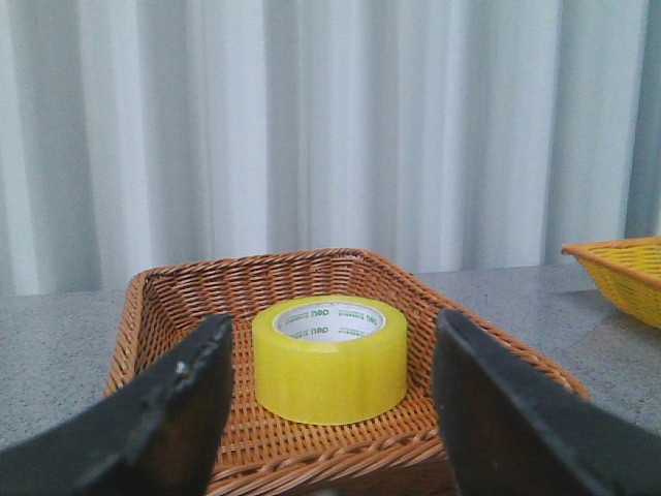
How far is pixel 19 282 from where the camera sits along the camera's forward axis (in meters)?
0.664

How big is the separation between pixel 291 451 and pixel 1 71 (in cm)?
57.2

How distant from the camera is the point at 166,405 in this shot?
73 mm

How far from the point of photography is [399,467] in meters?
0.215

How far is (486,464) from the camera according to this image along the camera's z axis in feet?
0.271

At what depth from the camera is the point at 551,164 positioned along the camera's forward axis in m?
0.768

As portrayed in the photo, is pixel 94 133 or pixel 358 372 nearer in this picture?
pixel 358 372

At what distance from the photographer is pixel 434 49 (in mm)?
712

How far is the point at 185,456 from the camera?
0.260 feet

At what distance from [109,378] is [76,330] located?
26.9 centimetres

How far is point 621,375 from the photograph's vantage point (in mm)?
417

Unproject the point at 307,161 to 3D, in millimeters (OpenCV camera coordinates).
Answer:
(-34, -94, 726)

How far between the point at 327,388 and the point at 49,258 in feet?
1.640

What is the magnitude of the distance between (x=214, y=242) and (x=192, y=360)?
0.649 m

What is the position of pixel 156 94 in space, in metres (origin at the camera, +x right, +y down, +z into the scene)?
(-0.223, -0.169, 0.653)

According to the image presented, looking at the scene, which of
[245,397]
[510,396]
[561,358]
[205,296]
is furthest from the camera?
[205,296]

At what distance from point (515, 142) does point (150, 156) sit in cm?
52.1

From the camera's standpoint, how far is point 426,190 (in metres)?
0.752

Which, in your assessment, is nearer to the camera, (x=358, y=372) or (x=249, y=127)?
(x=358, y=372)

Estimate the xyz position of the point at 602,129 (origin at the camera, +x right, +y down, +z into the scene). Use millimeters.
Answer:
(416, -149, 788)

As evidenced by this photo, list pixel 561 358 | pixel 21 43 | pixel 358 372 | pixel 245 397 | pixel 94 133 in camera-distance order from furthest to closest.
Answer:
pixel 94 133
pixel 21 43
pixel 561 358
pixel 245 397
pixel 358 372

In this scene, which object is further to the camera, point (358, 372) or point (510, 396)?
point (358, 372)

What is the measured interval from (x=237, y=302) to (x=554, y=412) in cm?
45.9
